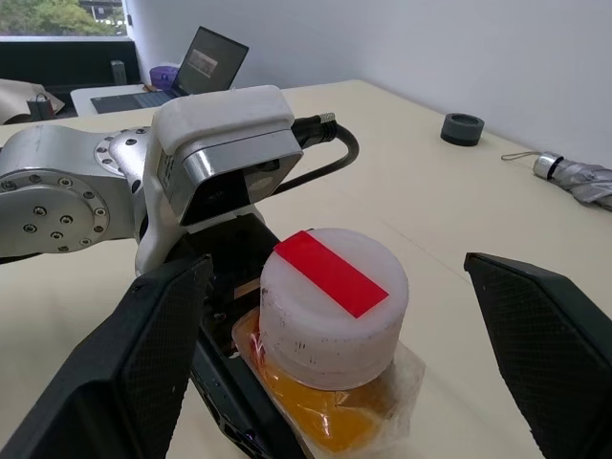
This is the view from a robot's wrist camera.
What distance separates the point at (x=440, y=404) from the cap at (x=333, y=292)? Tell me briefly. approx 19.8 centimeters
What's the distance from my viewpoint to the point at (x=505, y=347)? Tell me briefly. Somewhere near 8.5 centimeters.
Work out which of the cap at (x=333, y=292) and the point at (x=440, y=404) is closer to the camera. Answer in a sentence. The cap at (x=333, y=292) is closest.
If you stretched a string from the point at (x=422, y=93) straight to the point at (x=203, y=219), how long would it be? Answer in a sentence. My estimate is 76.4 centimeters.
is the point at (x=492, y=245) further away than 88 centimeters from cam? no
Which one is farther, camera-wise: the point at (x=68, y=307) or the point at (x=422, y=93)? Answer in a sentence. That would be the point at (x=422, y=93).
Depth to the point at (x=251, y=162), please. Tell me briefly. Estimated at 12.8 centimeters.
